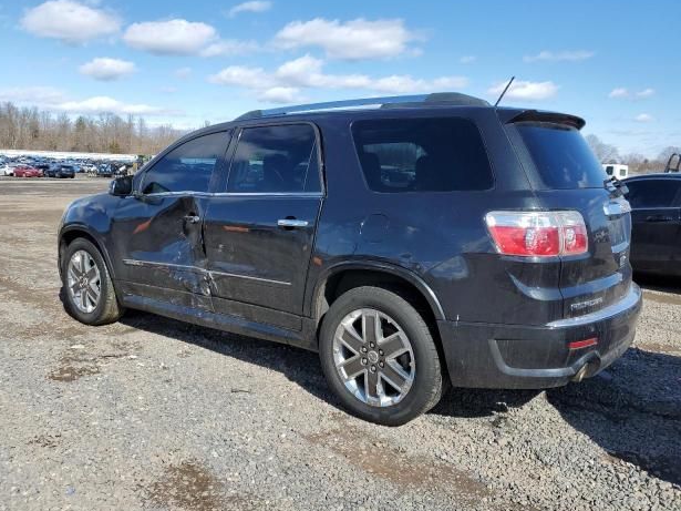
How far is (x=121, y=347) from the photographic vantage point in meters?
4.97

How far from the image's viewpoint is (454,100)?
363 centimetres

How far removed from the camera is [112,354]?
4790mm

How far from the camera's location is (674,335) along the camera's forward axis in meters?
5.58

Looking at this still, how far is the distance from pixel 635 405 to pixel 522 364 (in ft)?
4.38

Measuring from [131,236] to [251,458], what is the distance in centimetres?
257

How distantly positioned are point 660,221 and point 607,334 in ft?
16.9

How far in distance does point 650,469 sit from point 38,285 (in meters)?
6.93

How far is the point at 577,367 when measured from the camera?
314 cm

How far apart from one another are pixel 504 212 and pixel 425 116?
0.81 m

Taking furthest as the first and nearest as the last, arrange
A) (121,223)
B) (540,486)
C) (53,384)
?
(121,223) > (53,384) > (540,486)

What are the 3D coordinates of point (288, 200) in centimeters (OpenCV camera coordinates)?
(-34, -37, 394)

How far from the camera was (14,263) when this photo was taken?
910cm

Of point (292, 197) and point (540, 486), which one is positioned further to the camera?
point (292, 197)

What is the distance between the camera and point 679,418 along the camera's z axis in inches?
147

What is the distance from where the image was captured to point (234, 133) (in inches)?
176

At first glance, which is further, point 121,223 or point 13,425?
point 121,223

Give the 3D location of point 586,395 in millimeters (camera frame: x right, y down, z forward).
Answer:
(1686, 956, 4071)

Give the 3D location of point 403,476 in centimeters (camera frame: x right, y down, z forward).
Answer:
(32, 112, 302)

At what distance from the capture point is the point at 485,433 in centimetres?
351

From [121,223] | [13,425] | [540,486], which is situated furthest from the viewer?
[121,223]

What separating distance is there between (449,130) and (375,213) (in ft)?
2.09
